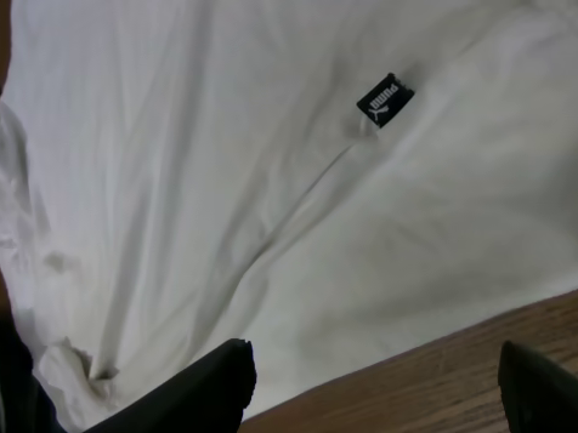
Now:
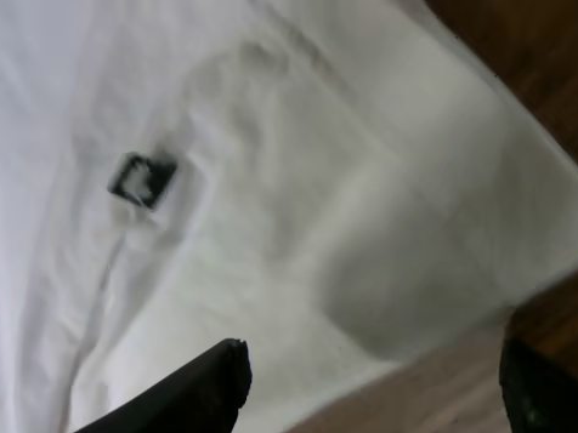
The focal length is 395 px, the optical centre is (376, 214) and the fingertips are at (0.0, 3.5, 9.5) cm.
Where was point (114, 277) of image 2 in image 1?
[323, 182]
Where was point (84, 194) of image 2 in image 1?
[323, 109]
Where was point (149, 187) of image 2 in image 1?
[388, 107]
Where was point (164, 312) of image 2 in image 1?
[346, 221]
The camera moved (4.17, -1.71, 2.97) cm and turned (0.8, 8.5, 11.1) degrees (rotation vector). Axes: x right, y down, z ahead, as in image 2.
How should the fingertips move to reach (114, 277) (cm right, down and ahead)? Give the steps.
In image 1: (323, 182)
Lens distortion: small
With the camera's turn undone = (323, 182) rotated by (-0.8, -8.5, -11.1) degrees = (257, 203)
Parallax in x = 257 - 114 = 143 px
Pixels from centre = 257 - 376 = -119 px
Depth = (focal length * move right - pixels from centre * move ahead) / parallax = (395 * 4.17 - (-119) * 2.97) / 143 = (1647.15 - (-353.43)) / 143 = 2000.58 / 143 = 14.0 cm
Right of the camera = (x - centre x) * depth / focal length = (114 - 376) * 14.0 / 395 = -9.3 cm
Down from the camera = (y - centre y) * depth / focal length = (277 - 214) * 14.0 / 395 = 2.2 cm
Offset = (right, down, depth) - fingertips = (-9.3, 2.2, 14.0) - (0.0, 3.5, 9.5) = (-9.3, -1.3, 4.5) cm
If I closed now, would that point be between the fingertips? no
